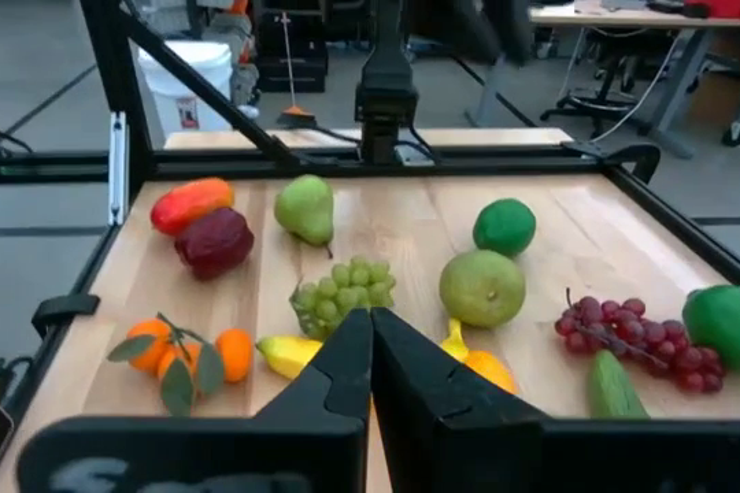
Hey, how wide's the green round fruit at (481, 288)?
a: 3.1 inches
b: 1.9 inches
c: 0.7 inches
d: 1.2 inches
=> a
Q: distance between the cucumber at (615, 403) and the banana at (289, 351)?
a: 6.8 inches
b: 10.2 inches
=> b
